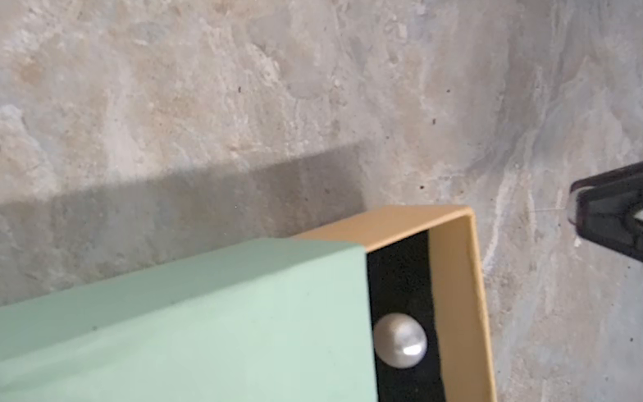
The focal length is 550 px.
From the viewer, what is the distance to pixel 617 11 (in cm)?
39.1

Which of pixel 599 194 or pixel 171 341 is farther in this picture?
pixel 599 194

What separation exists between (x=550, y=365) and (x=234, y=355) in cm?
24.1

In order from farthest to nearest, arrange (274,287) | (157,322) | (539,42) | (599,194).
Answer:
1. (539,42)
2. (599,194)
3. (274,287)
4. (157,322)

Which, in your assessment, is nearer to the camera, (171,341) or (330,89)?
(171,341)

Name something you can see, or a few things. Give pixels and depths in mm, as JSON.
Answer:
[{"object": "tan drawer", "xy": [481, 356], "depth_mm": 195}]

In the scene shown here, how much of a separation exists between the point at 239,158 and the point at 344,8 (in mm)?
70

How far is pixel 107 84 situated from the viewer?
0.12 meters

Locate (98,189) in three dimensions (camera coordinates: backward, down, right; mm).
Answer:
(-116, -2, -50)

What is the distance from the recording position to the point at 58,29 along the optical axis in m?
0.11

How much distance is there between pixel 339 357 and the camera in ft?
0.40

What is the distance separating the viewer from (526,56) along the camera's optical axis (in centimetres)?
29.6

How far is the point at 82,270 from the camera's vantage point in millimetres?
113

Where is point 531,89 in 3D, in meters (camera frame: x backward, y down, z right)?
(-0.299, -0.049, 0.092)

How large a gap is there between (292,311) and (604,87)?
0.31 m

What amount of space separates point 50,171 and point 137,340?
0.04 meters

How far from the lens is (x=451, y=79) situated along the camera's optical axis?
243 millimetres

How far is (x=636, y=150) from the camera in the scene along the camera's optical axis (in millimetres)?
410
